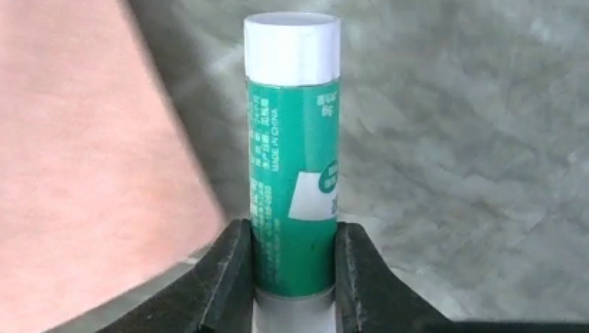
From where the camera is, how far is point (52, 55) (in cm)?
18.8

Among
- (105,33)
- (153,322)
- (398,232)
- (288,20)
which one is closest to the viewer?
(153,322)

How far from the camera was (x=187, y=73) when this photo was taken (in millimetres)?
194

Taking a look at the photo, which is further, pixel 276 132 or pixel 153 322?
pixel 276 132

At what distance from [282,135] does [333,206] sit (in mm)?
22

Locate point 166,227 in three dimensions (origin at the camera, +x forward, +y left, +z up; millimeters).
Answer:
(191, 39, -19)

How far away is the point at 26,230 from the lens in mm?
202

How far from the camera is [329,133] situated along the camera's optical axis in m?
0.126

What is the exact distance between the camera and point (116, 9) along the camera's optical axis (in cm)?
18.3

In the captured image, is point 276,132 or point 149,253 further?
point 149,253

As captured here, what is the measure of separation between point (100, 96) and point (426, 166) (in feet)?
0.337

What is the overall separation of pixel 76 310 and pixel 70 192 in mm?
39

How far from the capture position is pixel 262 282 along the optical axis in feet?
0.456

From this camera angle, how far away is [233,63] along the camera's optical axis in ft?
0.633

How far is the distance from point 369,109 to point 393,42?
22 millimetres

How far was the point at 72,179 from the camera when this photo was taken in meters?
0.195

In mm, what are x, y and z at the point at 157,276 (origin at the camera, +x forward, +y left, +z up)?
(206, 45, -36)

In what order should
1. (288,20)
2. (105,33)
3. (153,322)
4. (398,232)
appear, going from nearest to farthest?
(153,322)
(288,20)
(105,33)
(398,232)

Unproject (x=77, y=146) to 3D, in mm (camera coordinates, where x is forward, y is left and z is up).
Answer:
(193, 66, 6)

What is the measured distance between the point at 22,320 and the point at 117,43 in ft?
0.320

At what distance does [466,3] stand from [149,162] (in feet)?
0.353

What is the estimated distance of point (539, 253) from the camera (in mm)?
203
